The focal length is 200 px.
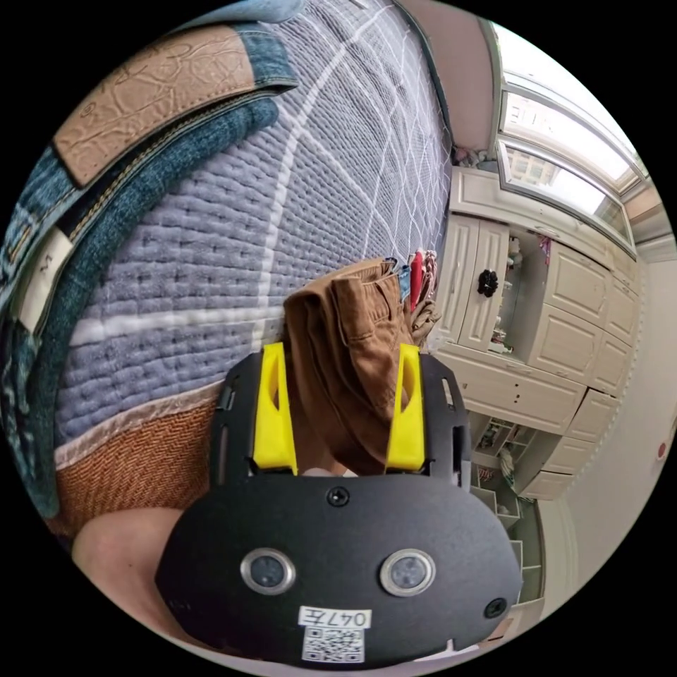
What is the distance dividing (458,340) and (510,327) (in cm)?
89.4

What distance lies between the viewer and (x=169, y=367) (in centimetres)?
14.8

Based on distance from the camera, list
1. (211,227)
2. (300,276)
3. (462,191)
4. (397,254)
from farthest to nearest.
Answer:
(462,191)
(397,254)
(300,276)
(211,227)

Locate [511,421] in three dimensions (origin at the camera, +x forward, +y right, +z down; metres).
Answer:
(2.156, 2.533, 1.138)

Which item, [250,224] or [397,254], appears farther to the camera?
[397,254]

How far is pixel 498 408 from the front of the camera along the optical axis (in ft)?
7.279

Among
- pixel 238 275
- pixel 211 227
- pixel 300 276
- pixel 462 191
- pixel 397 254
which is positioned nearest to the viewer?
pixel 211 227

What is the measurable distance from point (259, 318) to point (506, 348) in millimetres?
3116

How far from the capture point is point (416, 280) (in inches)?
41.83

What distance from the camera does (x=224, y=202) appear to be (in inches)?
5.53

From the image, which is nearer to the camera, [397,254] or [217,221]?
[217,221]

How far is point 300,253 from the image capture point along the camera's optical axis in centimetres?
27.5

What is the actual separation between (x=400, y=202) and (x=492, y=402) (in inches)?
111.09

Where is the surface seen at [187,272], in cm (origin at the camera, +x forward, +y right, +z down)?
(13.8, -13.5, -6.4)

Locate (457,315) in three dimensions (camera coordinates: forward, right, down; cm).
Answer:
(224.4, 147.0, -36.4)

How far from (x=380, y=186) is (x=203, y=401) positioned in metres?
0.633

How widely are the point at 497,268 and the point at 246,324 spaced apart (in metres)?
2.788

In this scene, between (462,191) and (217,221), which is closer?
(217,221)

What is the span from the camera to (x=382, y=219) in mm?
534

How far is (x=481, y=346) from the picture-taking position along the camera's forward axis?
7.100 feet

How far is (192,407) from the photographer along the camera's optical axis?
17.6 centimetres

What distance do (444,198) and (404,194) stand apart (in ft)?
6.009

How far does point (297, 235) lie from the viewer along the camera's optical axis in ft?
0.849
